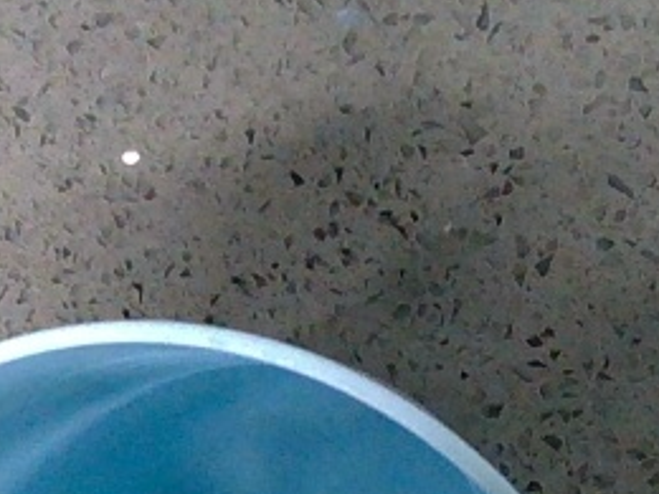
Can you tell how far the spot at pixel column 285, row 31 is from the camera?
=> 157 mm
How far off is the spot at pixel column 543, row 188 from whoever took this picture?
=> 151 mm
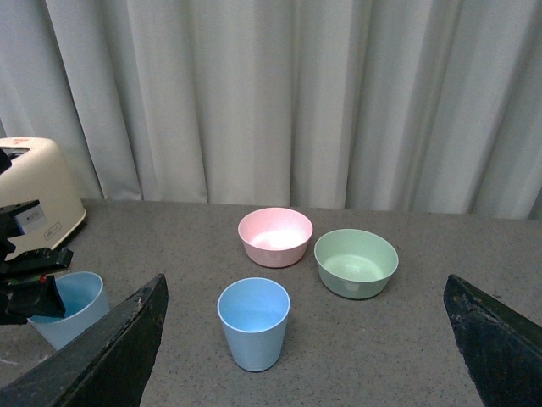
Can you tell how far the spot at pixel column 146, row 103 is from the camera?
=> 584 mm
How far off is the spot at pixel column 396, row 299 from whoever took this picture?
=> 475 mm
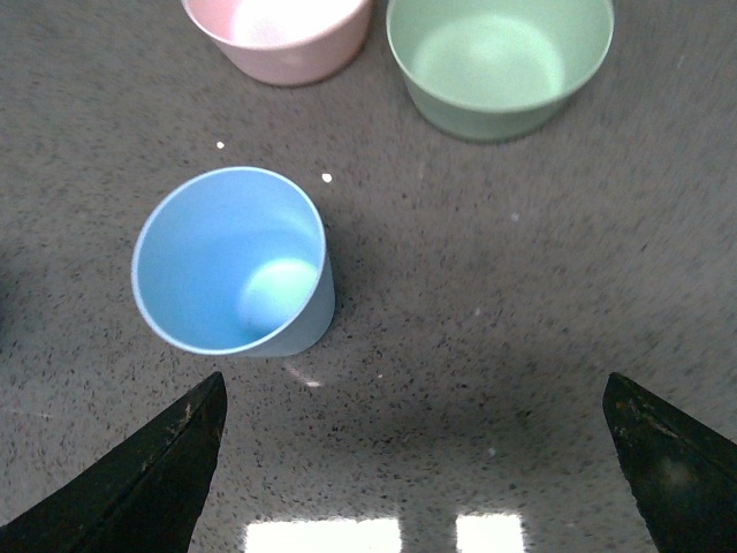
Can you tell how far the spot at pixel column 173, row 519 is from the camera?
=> 78 mm
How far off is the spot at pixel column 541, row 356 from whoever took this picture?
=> 232 mm
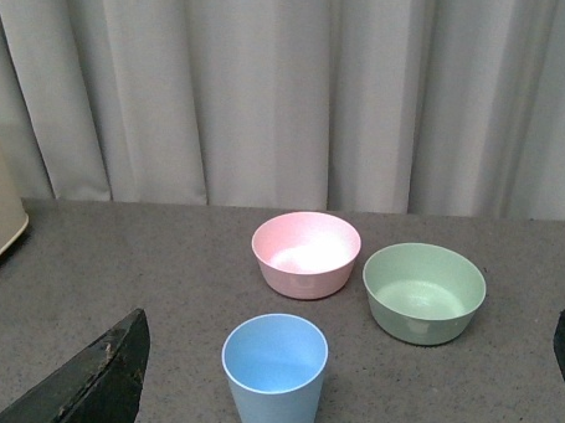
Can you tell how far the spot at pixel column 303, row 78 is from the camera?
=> 589 mm
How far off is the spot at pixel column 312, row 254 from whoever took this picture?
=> 598 mm
